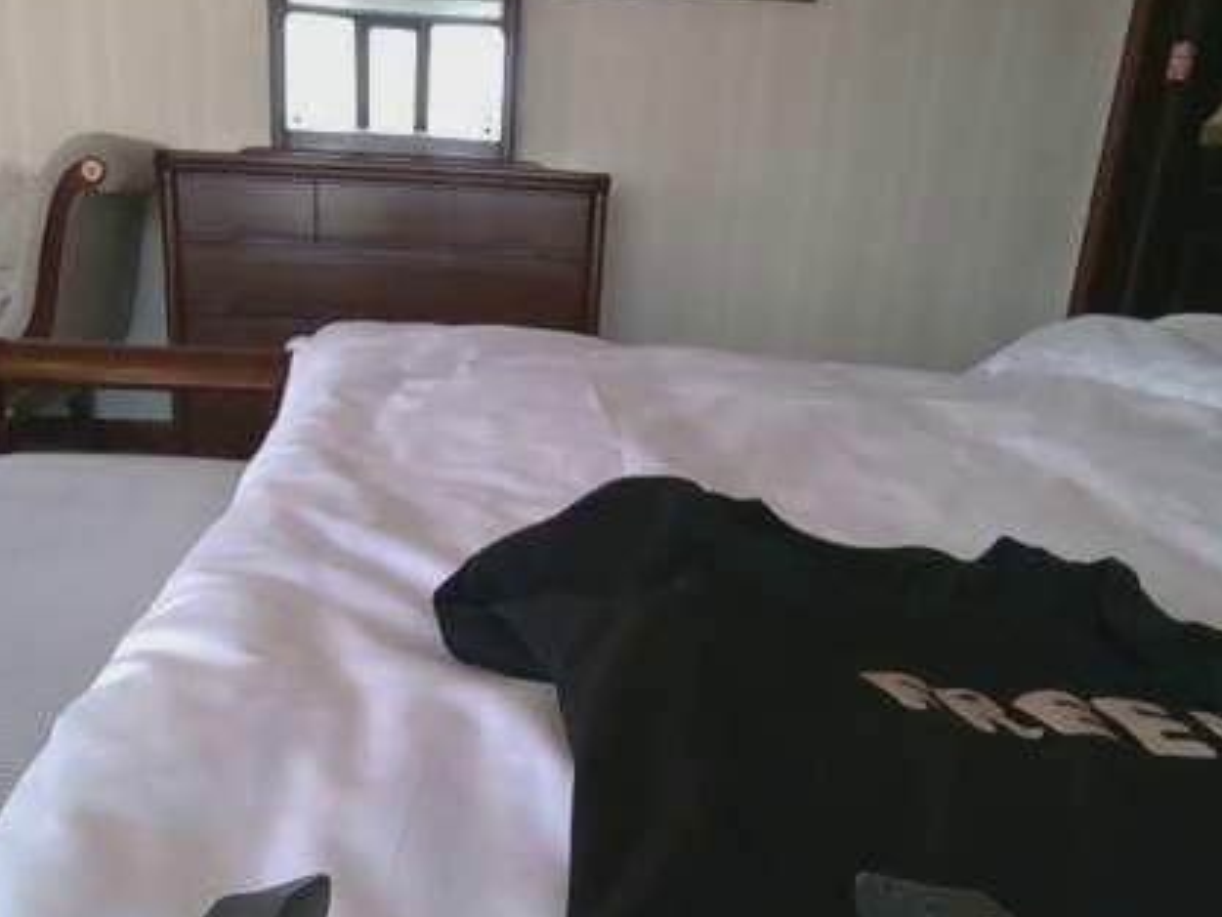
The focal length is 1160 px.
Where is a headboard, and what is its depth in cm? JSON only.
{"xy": [282, 244], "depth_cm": 298.4}
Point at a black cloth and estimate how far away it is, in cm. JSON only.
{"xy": [798, 713], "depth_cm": 45.2}
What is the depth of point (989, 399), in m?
1.335
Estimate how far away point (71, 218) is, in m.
2.715
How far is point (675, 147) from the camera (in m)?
3.426
